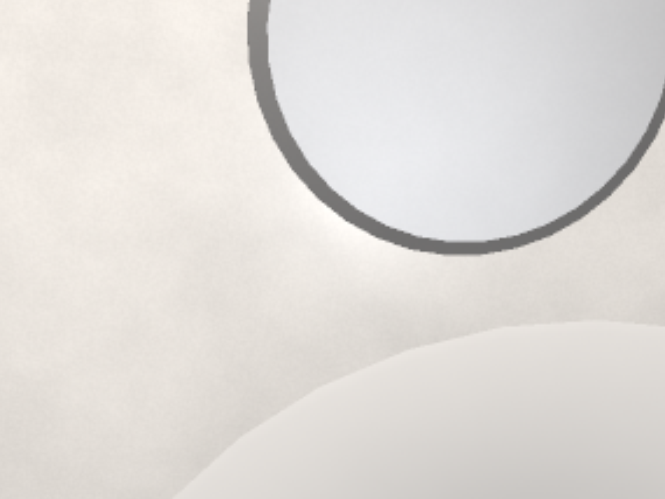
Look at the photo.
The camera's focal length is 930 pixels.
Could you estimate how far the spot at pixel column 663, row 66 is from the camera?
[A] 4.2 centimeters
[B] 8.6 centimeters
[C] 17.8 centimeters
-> C
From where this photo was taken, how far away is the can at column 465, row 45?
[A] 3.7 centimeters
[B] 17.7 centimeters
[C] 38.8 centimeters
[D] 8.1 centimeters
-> B
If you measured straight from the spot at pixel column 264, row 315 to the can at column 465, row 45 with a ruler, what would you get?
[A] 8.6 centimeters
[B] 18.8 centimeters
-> A
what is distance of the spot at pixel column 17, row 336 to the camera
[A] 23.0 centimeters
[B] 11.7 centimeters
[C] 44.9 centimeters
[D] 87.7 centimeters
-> A
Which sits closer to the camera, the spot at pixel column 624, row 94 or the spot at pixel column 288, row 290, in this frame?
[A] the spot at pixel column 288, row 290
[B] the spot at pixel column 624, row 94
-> B
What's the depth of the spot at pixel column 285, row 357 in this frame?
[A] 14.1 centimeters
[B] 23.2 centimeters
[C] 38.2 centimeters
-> B
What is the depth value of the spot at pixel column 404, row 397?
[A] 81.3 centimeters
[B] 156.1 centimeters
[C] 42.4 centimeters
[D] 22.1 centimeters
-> D
